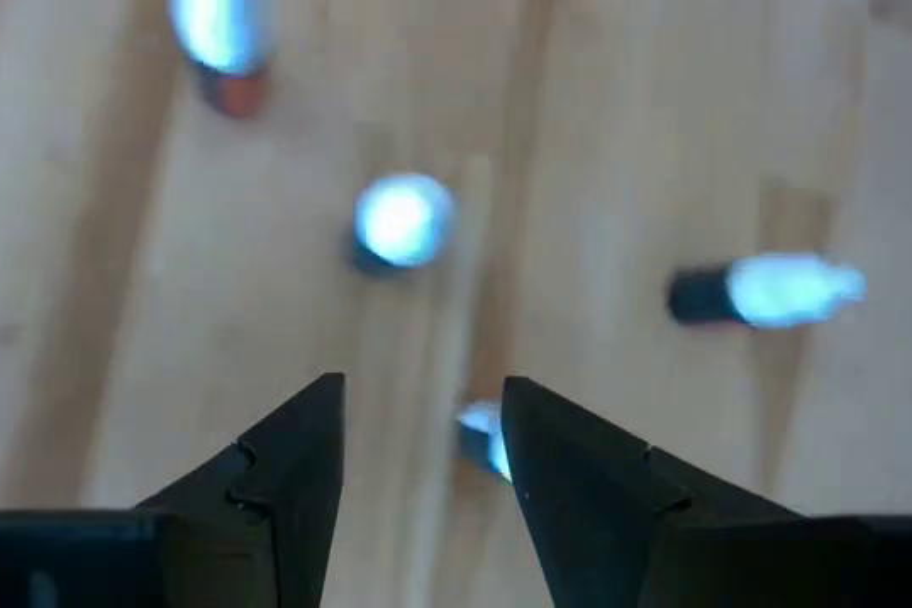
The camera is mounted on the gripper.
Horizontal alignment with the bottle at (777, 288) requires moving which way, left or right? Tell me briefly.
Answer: Right, no doubt.
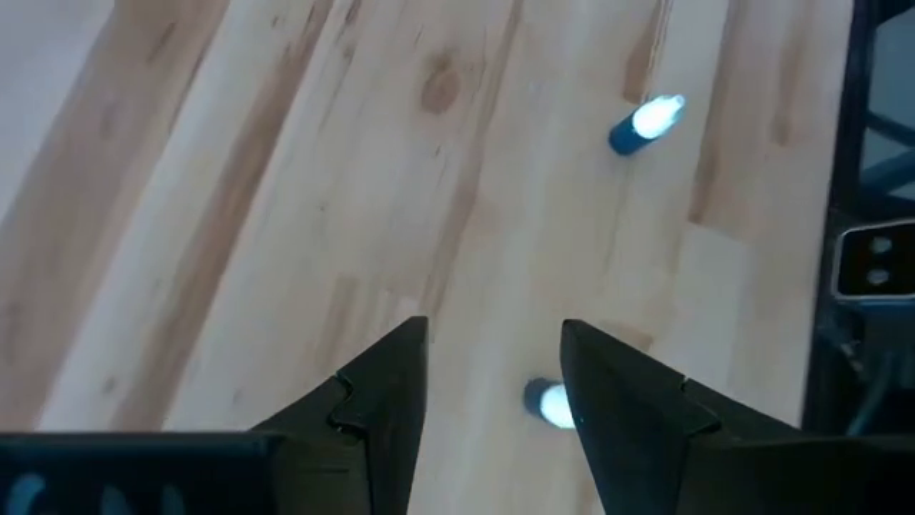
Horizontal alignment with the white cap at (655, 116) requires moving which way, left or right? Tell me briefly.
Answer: Right, no doubt.
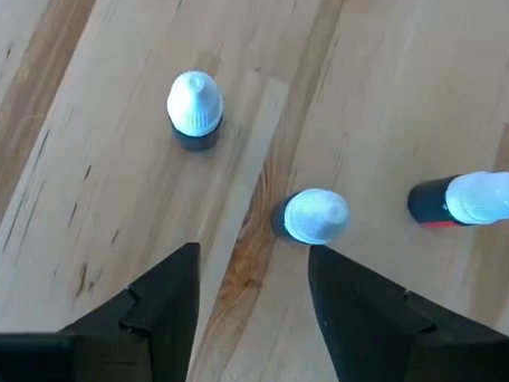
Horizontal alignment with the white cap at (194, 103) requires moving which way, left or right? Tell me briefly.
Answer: Left, no doubt.
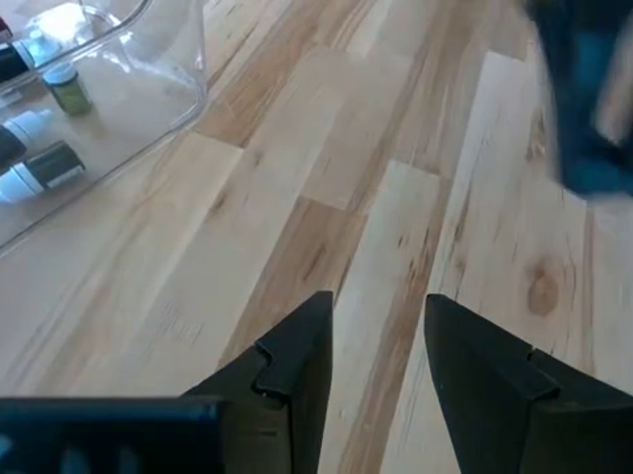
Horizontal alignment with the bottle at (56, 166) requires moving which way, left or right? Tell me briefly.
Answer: Left, no doubt.
